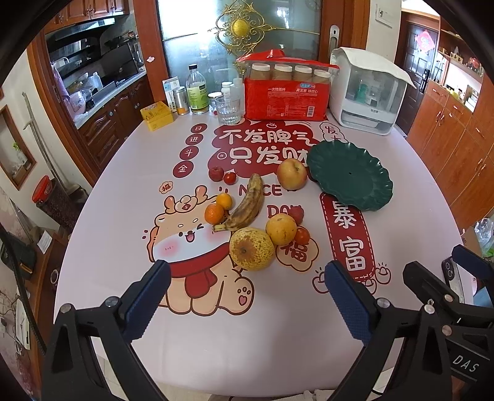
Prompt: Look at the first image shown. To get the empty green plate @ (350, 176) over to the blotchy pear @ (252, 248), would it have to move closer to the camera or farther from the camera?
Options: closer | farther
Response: closer

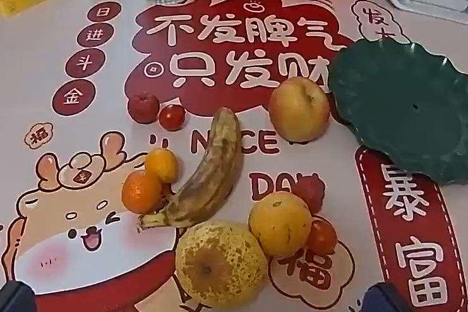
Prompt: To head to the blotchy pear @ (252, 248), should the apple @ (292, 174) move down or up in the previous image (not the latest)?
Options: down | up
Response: down

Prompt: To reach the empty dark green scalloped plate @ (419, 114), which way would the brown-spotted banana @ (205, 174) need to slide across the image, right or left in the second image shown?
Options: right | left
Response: right

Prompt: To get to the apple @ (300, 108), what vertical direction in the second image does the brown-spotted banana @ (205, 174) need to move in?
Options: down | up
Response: up

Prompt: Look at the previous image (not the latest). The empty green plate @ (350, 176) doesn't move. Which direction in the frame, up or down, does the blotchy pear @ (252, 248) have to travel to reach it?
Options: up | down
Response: up

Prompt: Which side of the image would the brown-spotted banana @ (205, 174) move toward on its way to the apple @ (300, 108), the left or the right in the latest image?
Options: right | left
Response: right

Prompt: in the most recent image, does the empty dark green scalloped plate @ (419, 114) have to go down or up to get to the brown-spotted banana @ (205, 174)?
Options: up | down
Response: down

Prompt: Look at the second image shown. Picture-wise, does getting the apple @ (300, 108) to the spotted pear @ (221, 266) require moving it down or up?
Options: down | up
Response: down

